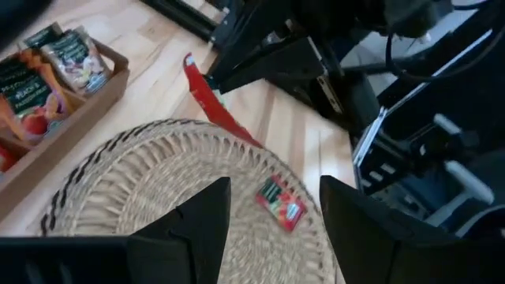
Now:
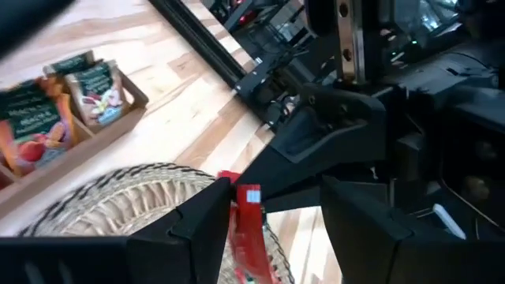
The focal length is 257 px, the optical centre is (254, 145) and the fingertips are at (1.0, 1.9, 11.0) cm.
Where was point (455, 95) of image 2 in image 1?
out of view
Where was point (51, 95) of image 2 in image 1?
[33, 66]
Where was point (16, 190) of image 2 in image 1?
[33, 158]
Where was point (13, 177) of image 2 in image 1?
[26, 146]
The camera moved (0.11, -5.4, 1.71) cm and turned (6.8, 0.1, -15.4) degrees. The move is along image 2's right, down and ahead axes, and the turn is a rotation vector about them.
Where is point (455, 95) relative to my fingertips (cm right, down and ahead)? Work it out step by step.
Match in image 1: out of view, so can't triangulate
Estimated depth ≈ 13.1 cm
Right of the camera ≈ 10.4 cm
Down from the camera ≈ -2.6 cm
Offset = (right, down, depth) - fingertips = (10.4, -2.6, 13.1) - (1.0, 1.9, 11.0) = (9.4, -4.5, 2.1) cm
Between the fingers? no
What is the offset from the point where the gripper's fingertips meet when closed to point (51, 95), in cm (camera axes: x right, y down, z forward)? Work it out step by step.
Match in image 1: (33, 66)
Lens distortion: small
Corrected for the turn = (33, 66) rotated by (-6.8, -0.1, 15.4) degrees = (65, 45)
Disparity in y = 45 - 95 = -50 px
Pixels from centre = 45 - 145 = -100 px
Depth = (focal length × move down - pixels from centre × move ahead) / disparity = (257 × (-5.4) - (-100) × 1.71) / (-50) = (-1387.8 - (-171)) / (-50) = -1216.8 / (-50) = 24.3 cm
Right of the camera ≈ -19.4 cm
Down from the camera ≈ -4.8 cm
Offset = (right, down, depth) - fingertips = (-19.4, -4.8, 24.3) - (1.0, 1.9, 11.0) = (-20.4, -6.7, 13.3) cm
Between the fingers? no
